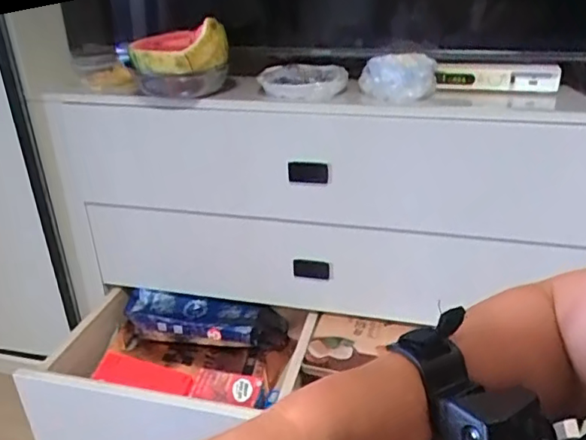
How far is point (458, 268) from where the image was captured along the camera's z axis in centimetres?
108.2

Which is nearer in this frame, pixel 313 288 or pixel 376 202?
pixel 376 202

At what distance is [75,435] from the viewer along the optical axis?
101.3 cm

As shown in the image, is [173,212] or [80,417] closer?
[80,417]

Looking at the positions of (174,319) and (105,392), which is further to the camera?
(174,319)

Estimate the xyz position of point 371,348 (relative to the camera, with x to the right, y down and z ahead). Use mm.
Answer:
(150, 243, 1027)

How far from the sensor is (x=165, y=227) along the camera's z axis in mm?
1222

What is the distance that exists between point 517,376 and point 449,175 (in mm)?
707

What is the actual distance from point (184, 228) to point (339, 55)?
53.5 centimetres

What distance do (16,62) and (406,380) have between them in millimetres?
1656

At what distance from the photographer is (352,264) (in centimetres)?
105.1

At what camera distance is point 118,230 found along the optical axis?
1.198 m

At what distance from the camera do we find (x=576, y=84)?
906 mm

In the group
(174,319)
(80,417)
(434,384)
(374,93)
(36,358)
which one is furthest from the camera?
(36,358)

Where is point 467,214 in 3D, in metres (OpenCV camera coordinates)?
(0.337, -0.011, 1.045)

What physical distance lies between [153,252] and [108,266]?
0.109 metres

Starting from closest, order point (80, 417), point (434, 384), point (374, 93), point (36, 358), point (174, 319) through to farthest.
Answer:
point (434, 384) < point (374, 93) < point (80, 417) < point (174, 319) < point (36, 358)

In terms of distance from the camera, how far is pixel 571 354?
1.111 ft

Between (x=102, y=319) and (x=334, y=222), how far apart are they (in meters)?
0.540

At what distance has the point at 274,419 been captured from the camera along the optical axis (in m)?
0.258

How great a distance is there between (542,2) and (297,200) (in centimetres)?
107.1

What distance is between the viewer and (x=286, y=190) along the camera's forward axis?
104.3 centimetres

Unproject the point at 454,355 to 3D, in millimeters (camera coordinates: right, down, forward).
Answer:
(96, 80, 320)
